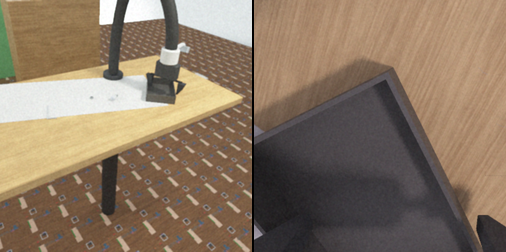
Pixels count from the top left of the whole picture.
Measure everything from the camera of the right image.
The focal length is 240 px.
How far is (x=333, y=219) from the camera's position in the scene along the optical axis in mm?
175

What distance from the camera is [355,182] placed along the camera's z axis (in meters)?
0.164

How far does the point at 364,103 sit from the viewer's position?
14.6 centimetres

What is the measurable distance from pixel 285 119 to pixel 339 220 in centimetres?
8.0

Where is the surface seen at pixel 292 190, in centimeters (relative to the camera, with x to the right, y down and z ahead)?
(-5.9, 4.4, 17.2)

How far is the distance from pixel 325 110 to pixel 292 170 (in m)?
0.049

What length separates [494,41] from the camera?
0.422 ft

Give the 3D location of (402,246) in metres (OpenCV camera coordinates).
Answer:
(0.017, 0.091, 0.176)

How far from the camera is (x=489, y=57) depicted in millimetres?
131

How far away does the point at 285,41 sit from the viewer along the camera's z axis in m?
0.145

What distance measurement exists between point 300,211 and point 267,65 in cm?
10.0

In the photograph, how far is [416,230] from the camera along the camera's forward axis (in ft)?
0.557

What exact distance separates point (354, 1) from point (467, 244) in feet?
0.588

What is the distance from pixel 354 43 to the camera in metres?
0.140

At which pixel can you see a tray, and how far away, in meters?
[357,189], 0.165 meters
